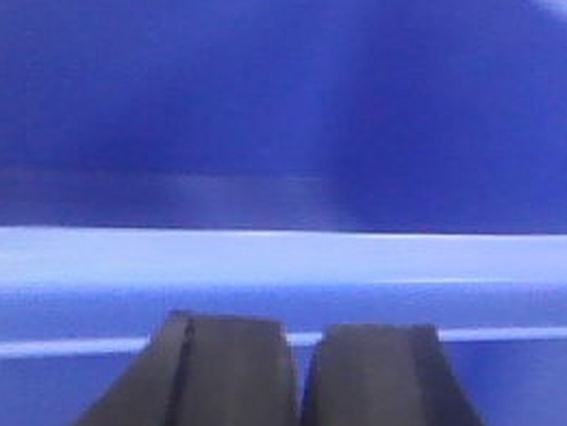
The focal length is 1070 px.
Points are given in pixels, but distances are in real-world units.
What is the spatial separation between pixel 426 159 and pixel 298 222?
0.271ft

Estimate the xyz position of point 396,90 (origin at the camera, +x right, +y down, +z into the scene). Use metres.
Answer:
(0.054, -0.059, 0.512)

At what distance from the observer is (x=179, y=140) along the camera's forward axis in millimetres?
511

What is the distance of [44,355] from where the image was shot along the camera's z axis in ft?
0.603

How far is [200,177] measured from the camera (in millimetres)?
539

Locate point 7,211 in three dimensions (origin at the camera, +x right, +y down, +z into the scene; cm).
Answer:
(-12.4, -0.1, 48.4)

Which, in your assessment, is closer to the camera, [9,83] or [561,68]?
[561,68]

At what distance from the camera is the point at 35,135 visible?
0.487 m

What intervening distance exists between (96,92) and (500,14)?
0.594 feet

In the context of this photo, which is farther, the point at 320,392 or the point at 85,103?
the point at 85,103

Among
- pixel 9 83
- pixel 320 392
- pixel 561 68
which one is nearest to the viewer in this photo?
pixel 320 392

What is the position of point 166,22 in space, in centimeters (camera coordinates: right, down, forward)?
(-5.3, -8.6, 48.1)

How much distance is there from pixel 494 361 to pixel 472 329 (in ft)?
0.066

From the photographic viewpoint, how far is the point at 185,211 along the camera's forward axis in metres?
0.528

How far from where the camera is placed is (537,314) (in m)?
0.219

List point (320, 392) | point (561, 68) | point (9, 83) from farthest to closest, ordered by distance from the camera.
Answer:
point (9, 83) → point (561, 68) → point (320, 392)

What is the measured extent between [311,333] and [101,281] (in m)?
0.042

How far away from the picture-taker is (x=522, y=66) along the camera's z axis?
0.426m

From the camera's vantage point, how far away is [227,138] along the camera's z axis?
0.530m

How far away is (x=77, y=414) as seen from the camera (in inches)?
7.54

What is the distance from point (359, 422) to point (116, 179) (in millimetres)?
429
